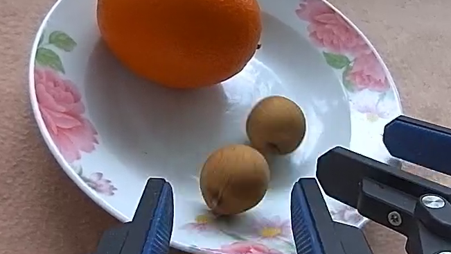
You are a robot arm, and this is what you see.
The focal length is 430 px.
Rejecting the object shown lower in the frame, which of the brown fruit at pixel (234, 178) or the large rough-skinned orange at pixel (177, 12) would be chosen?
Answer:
the large rough-skinned orange
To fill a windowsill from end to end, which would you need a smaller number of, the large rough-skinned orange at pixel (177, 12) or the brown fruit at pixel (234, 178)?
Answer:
the large rough-skinned orange
